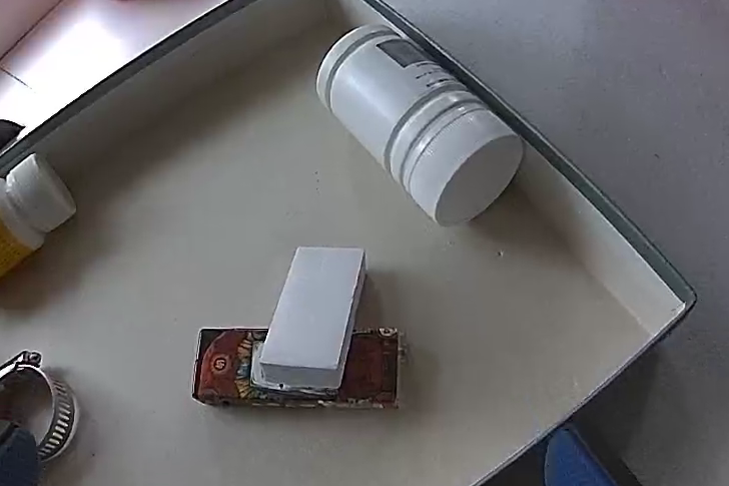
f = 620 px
If this image were shown on a transparent display and viewed from its front, is the yellow-labelled bottle @ (3, 220) to the left or right of the small white block @ (314, 316)? Return JSON.
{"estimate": "left"}
Does a leftward nudge carry the yellow-labelled bottle @ (3, 220) toward the centre or away from the centre of the image? Return JSON.
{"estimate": "away from the centre"}
If the aim is to nudge the small white block @ (314, 316) so it ends up nearer the white jar @ (437, 139), should the gripper contact the small white block @ (314, 316) on its right or left side from the camera's perspective? Return JSON.
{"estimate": "left"}
